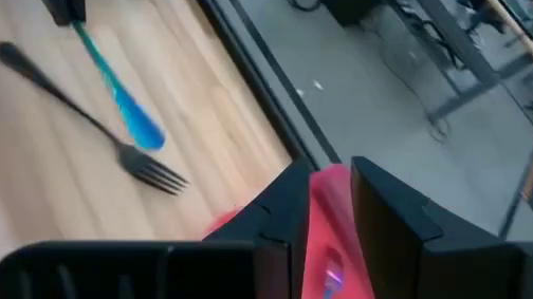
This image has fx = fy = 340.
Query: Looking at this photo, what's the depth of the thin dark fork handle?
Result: 30.3 centimeters
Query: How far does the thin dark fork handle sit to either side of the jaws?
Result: 27.1 centimeters left
